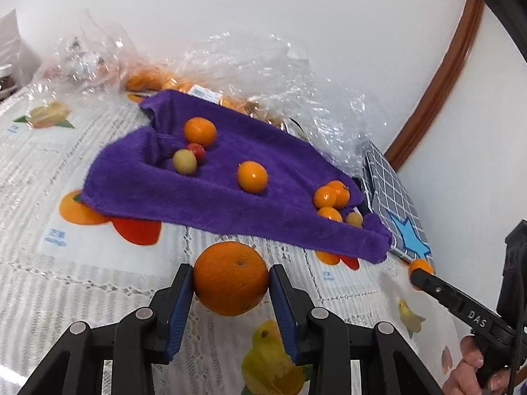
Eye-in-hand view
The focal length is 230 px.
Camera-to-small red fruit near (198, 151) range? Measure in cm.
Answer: 23.1
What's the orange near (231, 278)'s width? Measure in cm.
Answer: 3.8
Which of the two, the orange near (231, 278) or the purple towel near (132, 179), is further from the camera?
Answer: purple towel
